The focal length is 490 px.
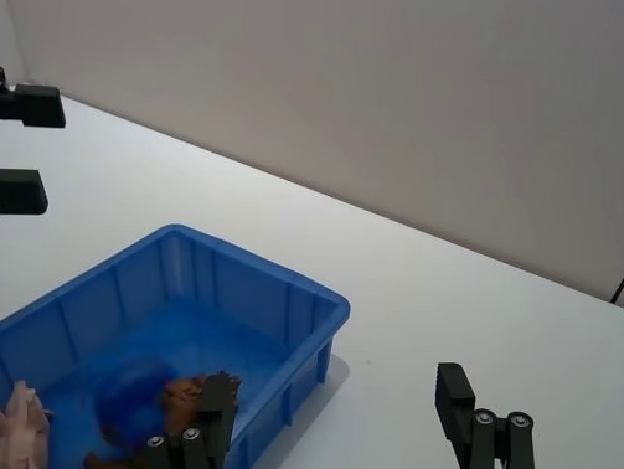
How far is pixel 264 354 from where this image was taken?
1.308ft

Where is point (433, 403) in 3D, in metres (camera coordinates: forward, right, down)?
(0.372, 0.095, 0.132)

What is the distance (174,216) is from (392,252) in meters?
0.25

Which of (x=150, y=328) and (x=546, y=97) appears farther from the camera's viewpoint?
(x=546, y=97)

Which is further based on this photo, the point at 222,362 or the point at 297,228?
the point at 297,228

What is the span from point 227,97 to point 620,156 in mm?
466

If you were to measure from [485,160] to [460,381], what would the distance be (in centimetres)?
39.7

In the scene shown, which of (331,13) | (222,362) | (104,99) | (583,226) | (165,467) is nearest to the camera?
(165,467)

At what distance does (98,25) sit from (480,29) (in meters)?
0.56

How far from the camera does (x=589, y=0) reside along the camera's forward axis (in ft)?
1.33

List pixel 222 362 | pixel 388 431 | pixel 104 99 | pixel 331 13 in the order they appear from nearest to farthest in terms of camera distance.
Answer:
pixel 388 431, pixel 222 362, pixel 331 13, pixel 104 99

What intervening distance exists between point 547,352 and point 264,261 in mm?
265

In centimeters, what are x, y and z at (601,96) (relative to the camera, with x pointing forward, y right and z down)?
(42.9, 25.5, -12.2)

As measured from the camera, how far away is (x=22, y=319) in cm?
32.2

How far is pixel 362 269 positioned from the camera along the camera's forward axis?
510 mm

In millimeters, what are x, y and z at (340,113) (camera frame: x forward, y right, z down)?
(580, 34, -141)

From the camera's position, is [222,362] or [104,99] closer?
[222,362]

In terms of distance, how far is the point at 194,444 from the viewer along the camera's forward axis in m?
0.14

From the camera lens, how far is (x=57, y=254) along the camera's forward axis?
1.645 ft

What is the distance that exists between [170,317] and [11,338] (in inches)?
5.09

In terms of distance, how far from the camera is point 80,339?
0.36m

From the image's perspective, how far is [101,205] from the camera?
582mm

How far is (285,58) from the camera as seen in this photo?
589mm
